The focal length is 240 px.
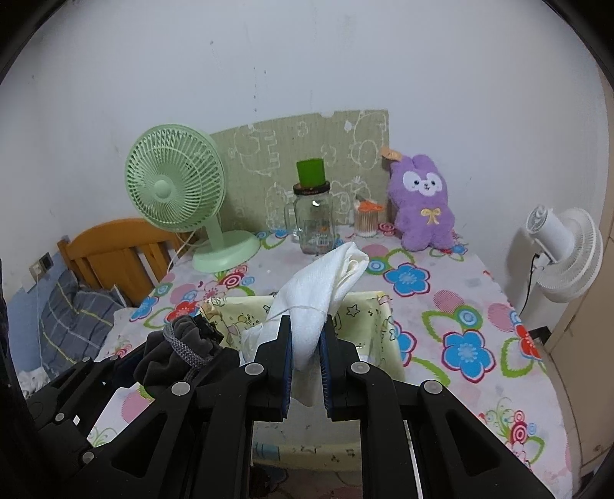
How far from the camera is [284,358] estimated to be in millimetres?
85

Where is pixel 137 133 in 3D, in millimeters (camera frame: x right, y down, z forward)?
(-492, -381, 483)

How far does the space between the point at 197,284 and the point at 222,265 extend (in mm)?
69

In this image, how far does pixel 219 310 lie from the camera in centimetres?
25.0

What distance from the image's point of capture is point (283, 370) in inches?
3.10

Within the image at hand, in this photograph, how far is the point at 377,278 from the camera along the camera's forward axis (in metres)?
0.394

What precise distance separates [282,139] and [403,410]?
1.825 feet

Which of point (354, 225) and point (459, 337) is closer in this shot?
point (459, 337)

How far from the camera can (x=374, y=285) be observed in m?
0.380

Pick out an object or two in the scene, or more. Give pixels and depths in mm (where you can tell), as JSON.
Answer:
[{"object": "flowered tablecloth", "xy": [460, 314], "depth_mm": 289}, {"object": "folded white cloth", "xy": [322, 295], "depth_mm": 112}, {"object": "pale yellow fabric basket", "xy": [365, 318], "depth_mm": 236}, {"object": "white fan", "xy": [564, 253]}, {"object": "purple plush rabbit", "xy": [422, 203], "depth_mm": 419}]

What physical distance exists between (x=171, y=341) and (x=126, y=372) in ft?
0.137

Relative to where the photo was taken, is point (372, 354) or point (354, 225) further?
point (354, 225)

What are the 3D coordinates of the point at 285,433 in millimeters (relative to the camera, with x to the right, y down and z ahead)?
(-20, 171, 193)

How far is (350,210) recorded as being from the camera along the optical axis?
0.576 metres

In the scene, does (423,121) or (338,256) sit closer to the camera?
(338,256)

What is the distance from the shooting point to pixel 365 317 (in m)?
0.235

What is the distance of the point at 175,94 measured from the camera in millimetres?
429

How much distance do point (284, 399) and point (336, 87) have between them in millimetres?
560
